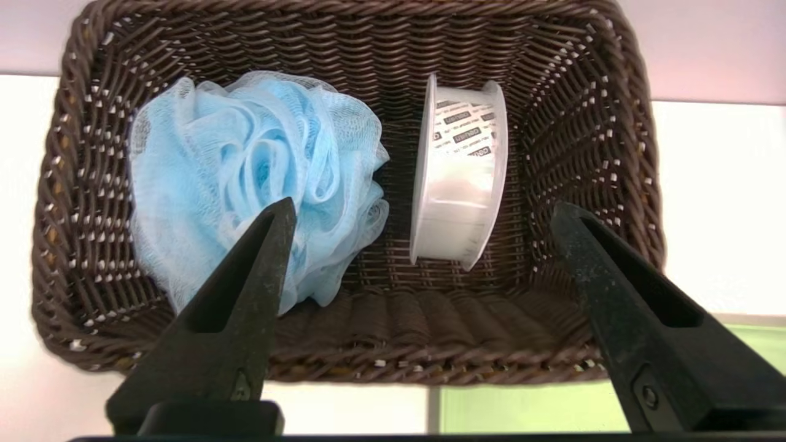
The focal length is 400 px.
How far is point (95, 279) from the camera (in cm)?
20.7
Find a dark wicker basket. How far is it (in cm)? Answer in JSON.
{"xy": [424, 323], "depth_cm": 21.1}
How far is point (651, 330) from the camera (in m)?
0.08
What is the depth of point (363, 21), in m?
0.22
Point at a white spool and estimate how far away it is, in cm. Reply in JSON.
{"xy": [462, 149], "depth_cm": 19.7}
